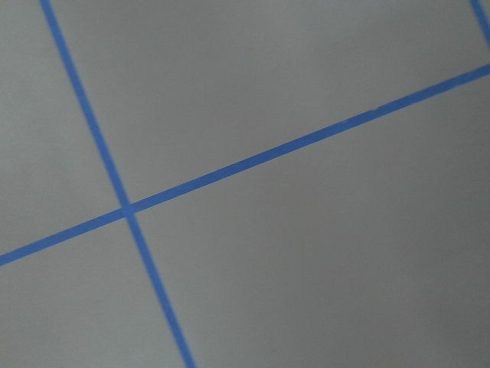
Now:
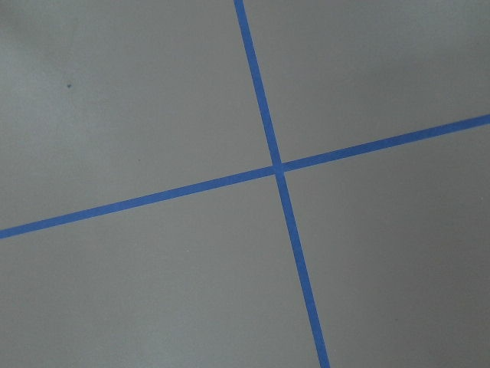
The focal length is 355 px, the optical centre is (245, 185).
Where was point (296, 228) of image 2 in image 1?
[155, 272]
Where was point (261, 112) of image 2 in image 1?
[100, 151]
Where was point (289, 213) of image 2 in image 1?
[146, 257]
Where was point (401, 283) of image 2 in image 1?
[271, 313]
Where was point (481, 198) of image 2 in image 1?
[341, 213]
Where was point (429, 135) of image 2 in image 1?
[280, 154]
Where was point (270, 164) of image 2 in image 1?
[118, 207]
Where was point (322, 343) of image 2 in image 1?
out of view
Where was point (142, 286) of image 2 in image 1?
[0, 358]
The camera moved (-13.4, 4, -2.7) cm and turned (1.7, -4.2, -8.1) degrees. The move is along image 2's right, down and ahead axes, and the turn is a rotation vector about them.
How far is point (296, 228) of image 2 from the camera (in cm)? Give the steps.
In image 1: (155, 272)
Lens distortion: small
With the camera's turn undone = (155, 272) rotated by (-1.7, 4.2, 8.1) degrees = (170, 270)
Shift in x = 170 − 296 = -126 px
Pixels from centre = 170 − 245 = -75 px
Depth = (focal length × move right − pixels from centre × move ahead) / shift = (355 × (-13.4) − (-75) × (-2.7)) / (-126) = (-4757 − 202.5) / (-126) = -4959.5 / (-126) = 39.4 cm
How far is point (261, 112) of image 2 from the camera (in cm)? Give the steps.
In image 1: (100, 151)
Lens distortion: small
With the camera's turn undone = (100, 151) rotated by (-1.7, 4.2, 8.1) degrees = (135, 145)
Shift in x = 135 − 261 = -126 px
Pixels from centre = 135 − 245 = -110 px
Depth = (focal length × move right − pixels from centre × move ahead) / shift = (355 × (-13.4) − (-110) × (-2.7)) / (-126) = (-4757 − 297) / (-126) = -5054 / (-126) = 40.1 cm
